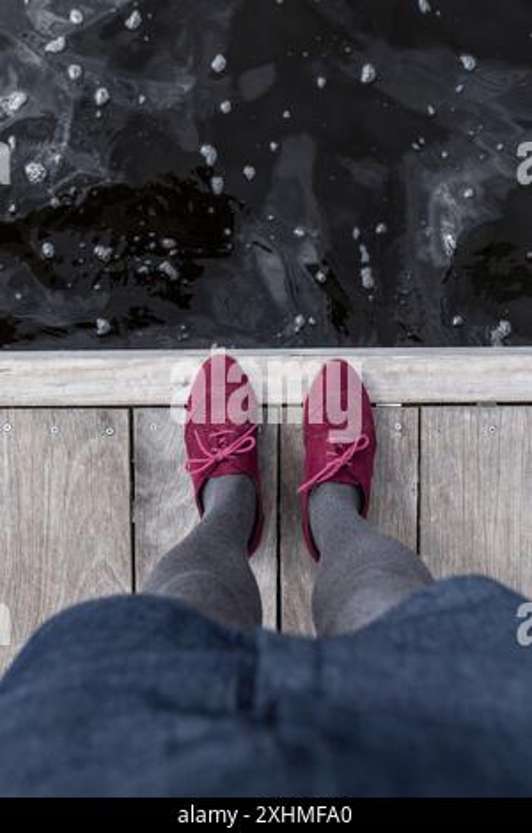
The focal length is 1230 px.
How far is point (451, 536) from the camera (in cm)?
150.4
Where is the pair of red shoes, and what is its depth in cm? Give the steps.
Position in the image: (238, 433)
Opposite edges: (187, 424), (375, 443)
Span in pixels = sqrt((375 - 187)**2 + (443 - 424)**2) = 189 px
Real span ~ 23.0 cm
Distance from the camera = focal length * real span / span in pixels = 1230 * 23.0 / 189 = 149.7 cm
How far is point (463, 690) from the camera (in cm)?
101.2
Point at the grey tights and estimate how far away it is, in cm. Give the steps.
Position in the image: (339, 573)
Opposite edges: (165, 555), (428, 573)
Span in pixels = sqrt((428 - 165)**2 + (573 - 555)**2) = 264 px
Real span ~ 27.4 cm
Distance from the camera = focal length * real span / span in pixels = 1230 * 27.4 / 264 = 127.7 cm
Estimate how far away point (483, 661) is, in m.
1.043
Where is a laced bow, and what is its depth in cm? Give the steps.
Position in the image: (336, 461)
Opposite edges: (300, 493), (366, 435)
Span in pixels = sqrt((366 - 300)**2 + (493 - 435)**2) = 88 px
Real span ~ 10.6 cm
Distance from the camera = focal length * real span / span in pixels = 1230 * 10.6 / 88 = 148.2 cm
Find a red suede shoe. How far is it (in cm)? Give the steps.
Position in the image: (337, 436)
Opposite edges: (318, 559), (344, 362)
Span in pixels = sqrt((344 - 318)**2 + (559 - 362)**2) = 199 px
Real span ~ 24.1 cm
Distance from the camera = focal length * real span / span in pixels = 1230 * 24.1 / 199 = 149.0 cm
